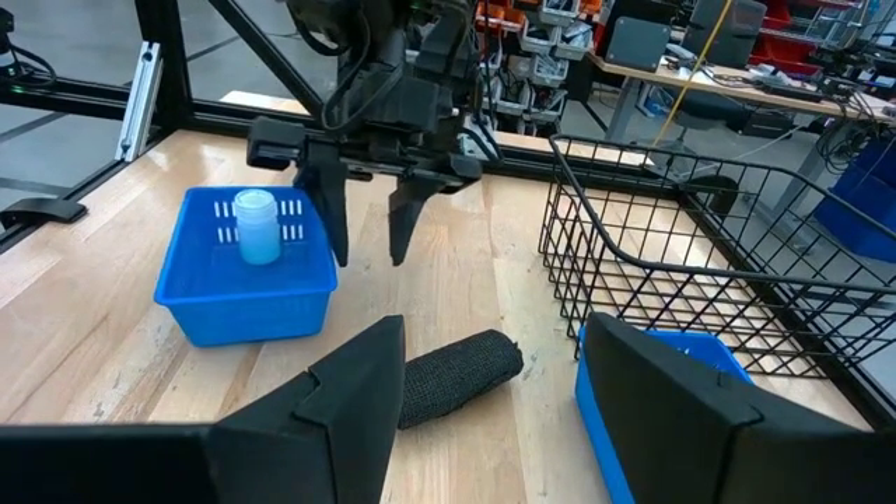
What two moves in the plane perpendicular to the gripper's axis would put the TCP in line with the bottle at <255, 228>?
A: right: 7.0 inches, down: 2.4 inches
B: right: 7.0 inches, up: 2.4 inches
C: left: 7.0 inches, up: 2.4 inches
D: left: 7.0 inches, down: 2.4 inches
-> D: left: 7.0 inches, down: 2.4 inches
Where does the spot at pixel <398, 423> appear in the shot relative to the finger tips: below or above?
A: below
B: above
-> A: below
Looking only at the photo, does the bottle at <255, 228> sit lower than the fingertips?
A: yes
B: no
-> B: no
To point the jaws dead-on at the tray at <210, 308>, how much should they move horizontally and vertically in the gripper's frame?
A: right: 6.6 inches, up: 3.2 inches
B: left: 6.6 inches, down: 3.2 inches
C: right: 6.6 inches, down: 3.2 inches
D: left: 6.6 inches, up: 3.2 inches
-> B: left: 6.6 inches, down: 3.2 inches
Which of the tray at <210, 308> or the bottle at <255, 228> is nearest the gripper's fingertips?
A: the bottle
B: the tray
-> B: the tray
